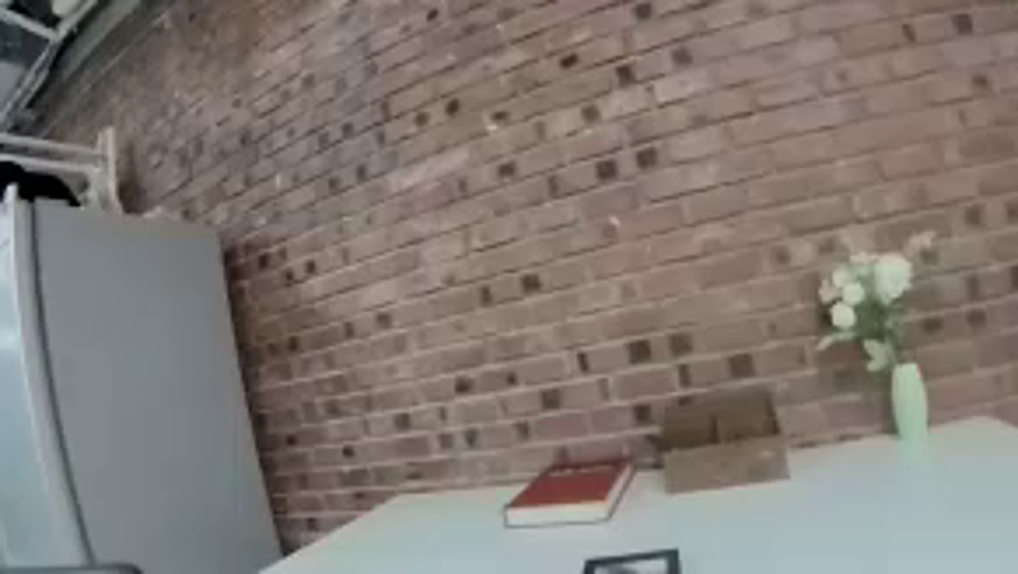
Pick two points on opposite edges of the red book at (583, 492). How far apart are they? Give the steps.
Actual span: about 17.6 cm
Opposite edges: (517, 499), (625, 489)
Apparent span = sqrt((625 - 517)^2 + (499 - 489)^2) = 108 px
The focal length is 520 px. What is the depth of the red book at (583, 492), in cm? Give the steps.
Depth = focal length * actual span / apparent span = 520 * 17.6 / 108 = 84.7 cm
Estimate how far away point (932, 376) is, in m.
0.788
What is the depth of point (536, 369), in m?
1.033
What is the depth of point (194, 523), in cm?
103.0
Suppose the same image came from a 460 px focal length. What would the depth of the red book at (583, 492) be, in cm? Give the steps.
Depth = focal length * actual span / apparent span = 460 * 17.6 / 108 = 75.0 cm
